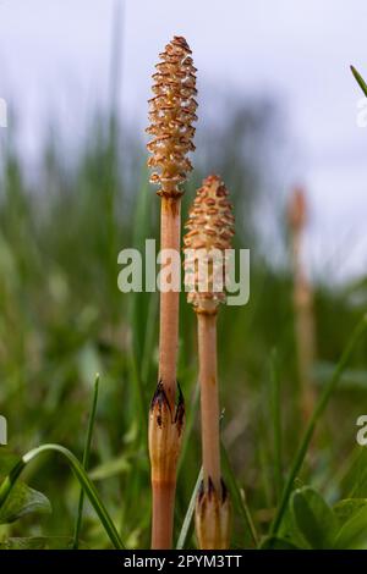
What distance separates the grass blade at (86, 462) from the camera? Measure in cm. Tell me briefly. Approximately 26.5 cm.
